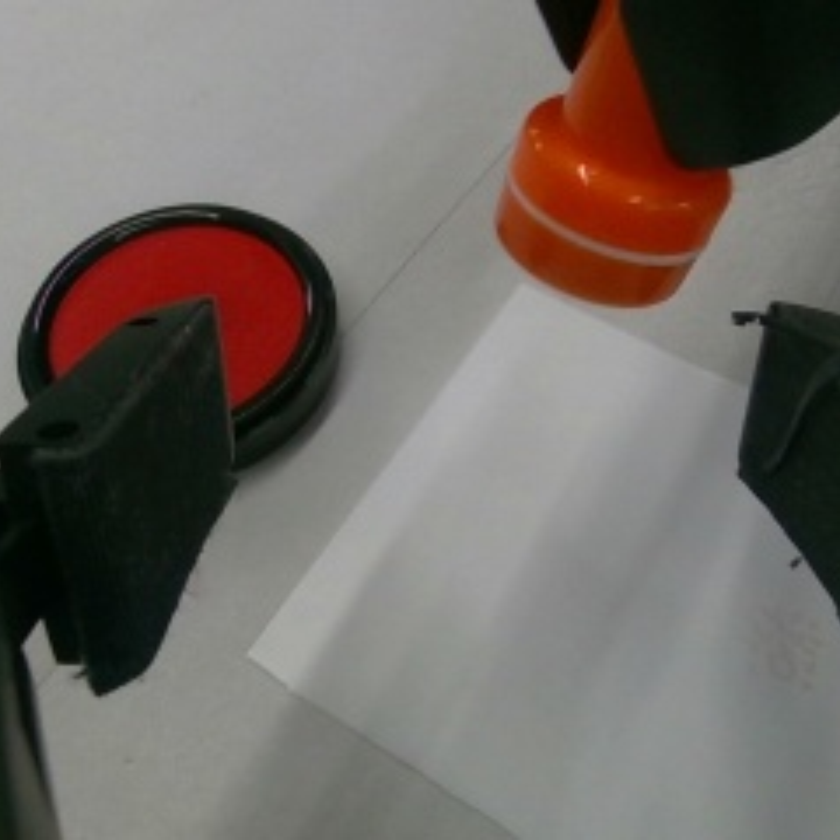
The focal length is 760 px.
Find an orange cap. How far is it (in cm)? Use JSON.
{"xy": [610, 215], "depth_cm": 8.1}
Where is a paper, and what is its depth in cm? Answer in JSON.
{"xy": [554, 621], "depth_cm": 14.3}
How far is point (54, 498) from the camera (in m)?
0.07
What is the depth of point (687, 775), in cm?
12.9
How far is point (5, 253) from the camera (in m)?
0.19
